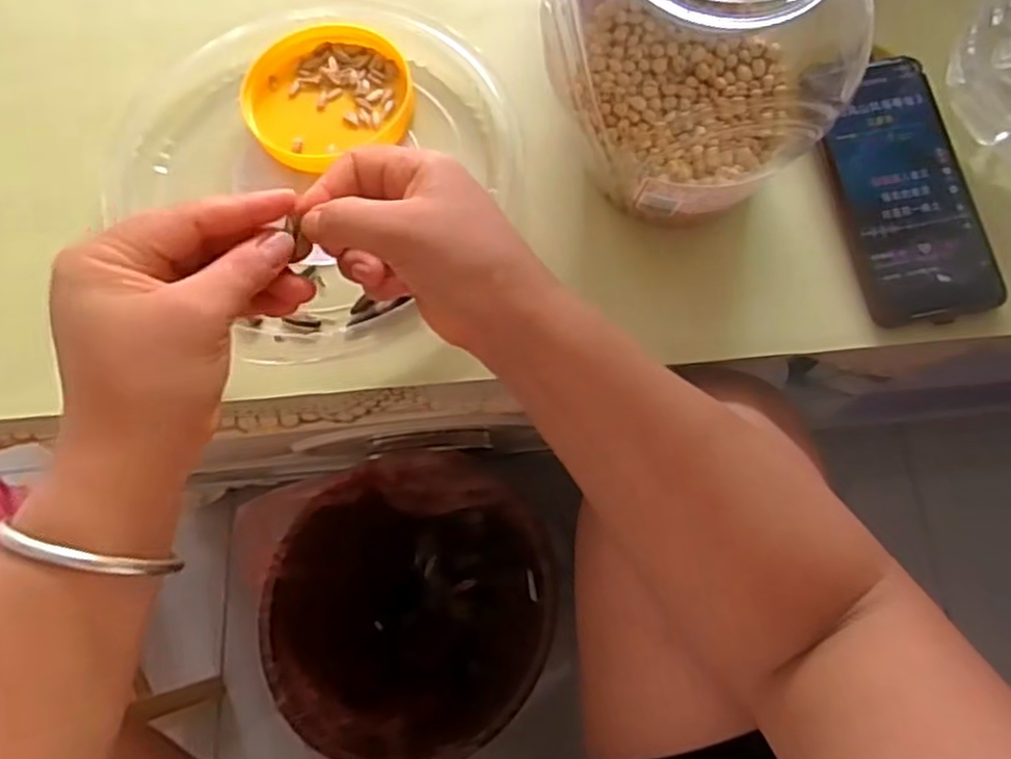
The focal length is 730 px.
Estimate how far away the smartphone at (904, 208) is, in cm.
42.7
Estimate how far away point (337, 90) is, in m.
0.439
